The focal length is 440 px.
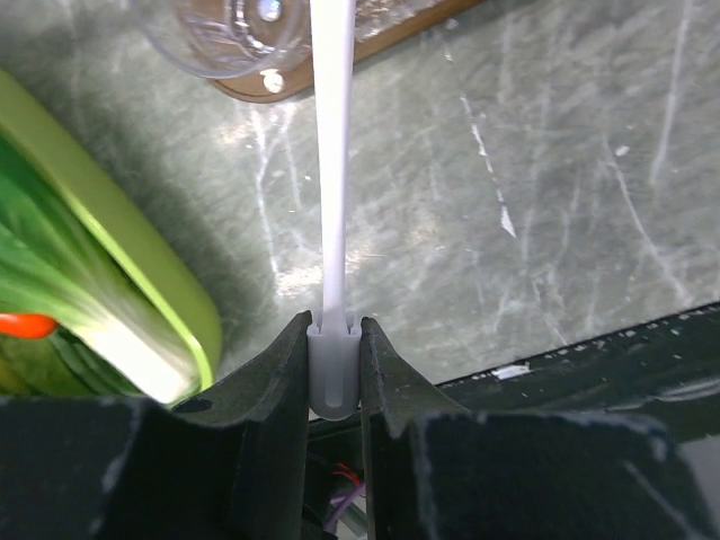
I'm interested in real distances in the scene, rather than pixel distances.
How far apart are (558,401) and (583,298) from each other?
9.6cm

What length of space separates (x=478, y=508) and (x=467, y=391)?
1.225 ft

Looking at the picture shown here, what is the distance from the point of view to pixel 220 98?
32.4cm

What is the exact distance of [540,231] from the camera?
0.33 m

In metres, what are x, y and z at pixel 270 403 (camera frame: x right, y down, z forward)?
(-0.015, 0.023, 0.075)

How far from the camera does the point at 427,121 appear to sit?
31.0cm

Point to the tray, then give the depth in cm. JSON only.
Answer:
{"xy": [382, 44], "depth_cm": 27.2}

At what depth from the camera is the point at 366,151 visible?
1.059ft

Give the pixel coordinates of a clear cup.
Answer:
[224,33]

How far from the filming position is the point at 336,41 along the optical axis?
0.325 ft

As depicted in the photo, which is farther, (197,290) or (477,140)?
(197,290)

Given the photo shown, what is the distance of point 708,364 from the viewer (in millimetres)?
342

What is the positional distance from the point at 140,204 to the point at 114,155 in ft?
0.14

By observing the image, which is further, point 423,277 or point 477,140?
point 423,277

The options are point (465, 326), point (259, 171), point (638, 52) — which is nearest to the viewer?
point (638, 52)

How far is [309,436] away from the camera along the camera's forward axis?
0.11 meters

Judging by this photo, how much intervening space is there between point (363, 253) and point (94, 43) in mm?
253

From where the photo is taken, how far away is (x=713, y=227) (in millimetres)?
308

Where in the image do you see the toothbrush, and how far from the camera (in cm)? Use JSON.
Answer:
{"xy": [334, 168], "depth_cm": 11.0}

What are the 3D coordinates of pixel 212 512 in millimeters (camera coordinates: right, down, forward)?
(-17, 28, 50)
